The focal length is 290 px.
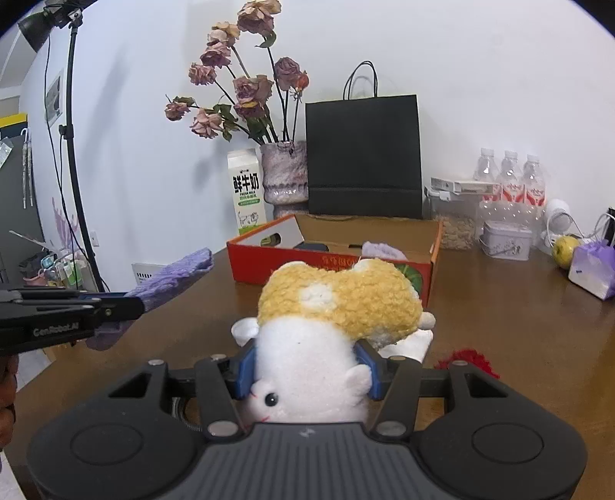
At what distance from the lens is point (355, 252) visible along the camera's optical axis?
56.1 centimetres

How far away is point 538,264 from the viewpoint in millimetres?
445

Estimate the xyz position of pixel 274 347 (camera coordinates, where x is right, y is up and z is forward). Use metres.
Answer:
(-0.014, -0.028, 0.114)

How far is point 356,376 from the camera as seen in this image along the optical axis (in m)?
0.10

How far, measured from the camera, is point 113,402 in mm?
56

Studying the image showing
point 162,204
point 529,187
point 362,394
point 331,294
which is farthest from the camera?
point 162,204

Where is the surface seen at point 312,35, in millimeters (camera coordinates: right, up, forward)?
(11, 626, 541)

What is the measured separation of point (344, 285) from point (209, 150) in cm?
83.2

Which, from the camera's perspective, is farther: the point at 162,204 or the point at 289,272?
the point at 162,204

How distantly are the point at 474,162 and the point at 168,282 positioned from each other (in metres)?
0.66

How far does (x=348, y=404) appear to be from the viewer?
3.83 inches

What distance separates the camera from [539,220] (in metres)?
0.49

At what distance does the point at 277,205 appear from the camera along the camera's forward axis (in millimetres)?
662

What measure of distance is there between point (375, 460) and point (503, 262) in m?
0.56

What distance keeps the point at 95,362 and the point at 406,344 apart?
1.261 ft

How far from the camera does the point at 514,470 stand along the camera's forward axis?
0.114 feet

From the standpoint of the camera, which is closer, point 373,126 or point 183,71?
point 373,126

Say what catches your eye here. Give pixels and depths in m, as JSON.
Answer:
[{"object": "plush", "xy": [338, 304], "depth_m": 0.138}]
